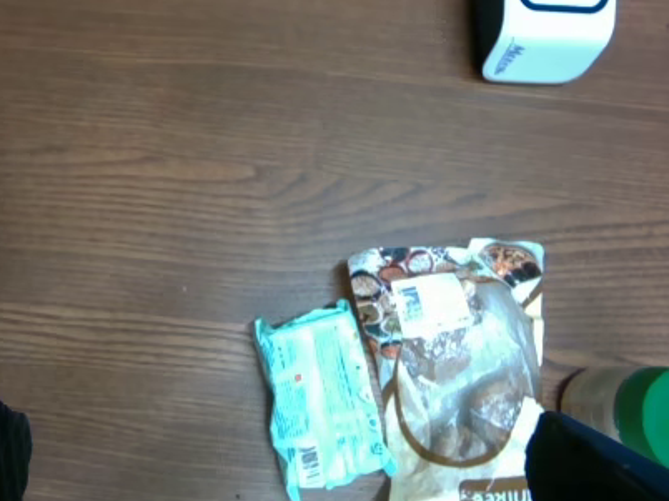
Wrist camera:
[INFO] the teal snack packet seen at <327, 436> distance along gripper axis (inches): 8
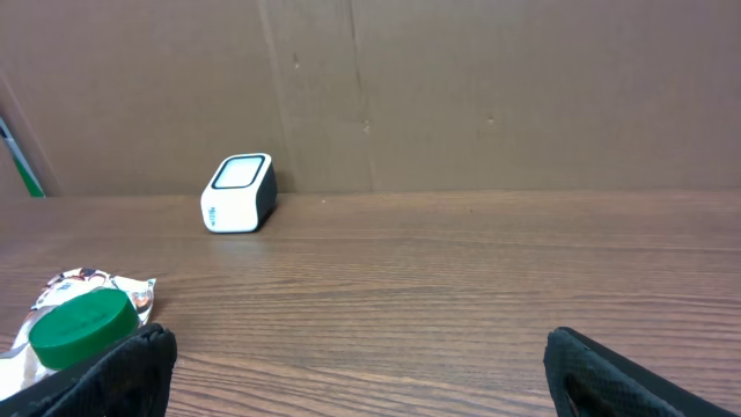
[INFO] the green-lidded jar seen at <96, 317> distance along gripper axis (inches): 6
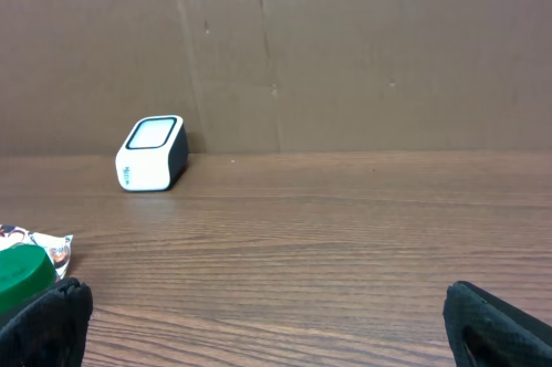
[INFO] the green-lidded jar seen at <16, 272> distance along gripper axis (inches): 6
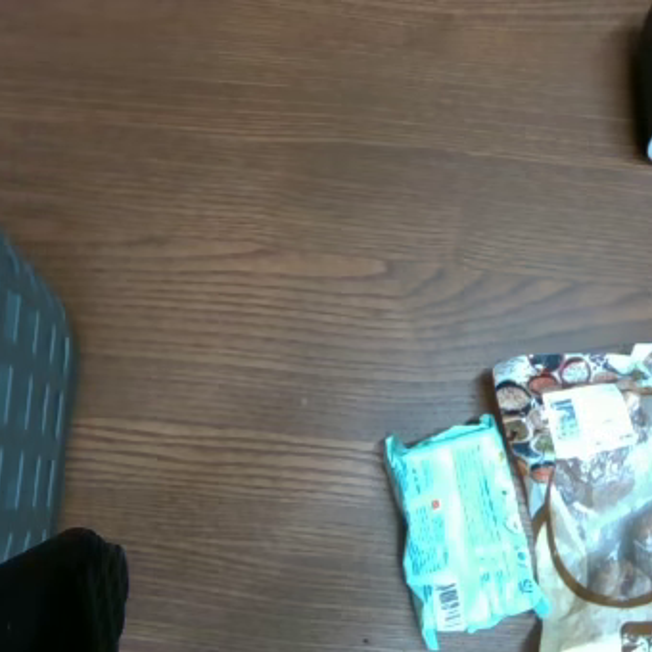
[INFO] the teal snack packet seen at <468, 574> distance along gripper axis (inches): 8
